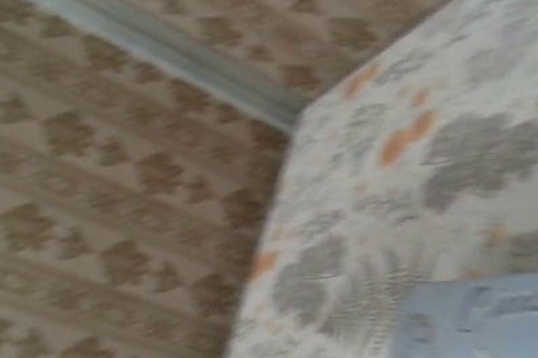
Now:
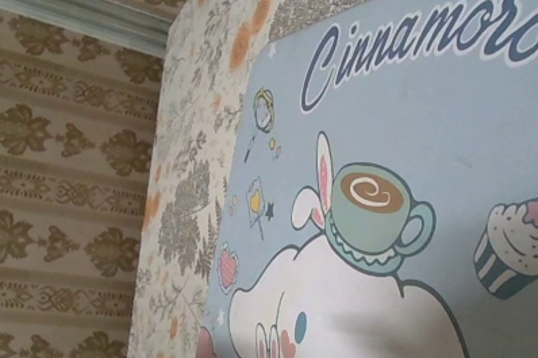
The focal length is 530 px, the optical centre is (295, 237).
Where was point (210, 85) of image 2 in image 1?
[352, 171]
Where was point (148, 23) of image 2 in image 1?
[280, 100]
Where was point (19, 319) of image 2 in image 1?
[123, 340]
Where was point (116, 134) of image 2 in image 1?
[235, 191]
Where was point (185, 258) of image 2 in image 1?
[307, 316]
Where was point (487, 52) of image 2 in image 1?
moved
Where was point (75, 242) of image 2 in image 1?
[182, 280]
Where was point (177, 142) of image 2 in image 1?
[305, 212]
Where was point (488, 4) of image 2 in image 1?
moved
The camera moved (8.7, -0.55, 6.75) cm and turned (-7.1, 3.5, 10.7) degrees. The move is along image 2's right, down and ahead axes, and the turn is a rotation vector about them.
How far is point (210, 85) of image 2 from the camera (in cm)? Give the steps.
Same point in image 1: (352, 171)
Lens distortion: small
With the camera's turn undone = (352, 171) rotated by (7.1, -3.5, -10.7) degrees = (301, 97)
Parallax in x = 301 − 210 = 91 px
Pixels from centre = 301 − 295 = 6 px
Depth = (focal length × move right − pixels from centre × move ahead) ÷ parallax = (530 × 8.7 − 6 × 6.75) ÷ 91 = (4611 − 40.5) ÷ 91 = 4570.5 ÷ 91 = 50.2 cm
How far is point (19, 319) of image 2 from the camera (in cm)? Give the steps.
Same point in image 1: (123, 340)
Lens distortion: small
With the camera's turn undone = (123, 340) rotated by (7.1, -3.5, -10.7) degrees = (107, 308)
Parallax in x = 107 − 19 = 88 px
Pixels from centre = 107 − 295 = -188 px
Depth = (focal length × move right − pixels from centre × move ahead) ÷ parallax = (530 × 8.7 − (-188) × 6.75) ÷ 88 = (4611 − (-1269)) ÷ 88 = 5880 ÷ 88 = 66.8 cm
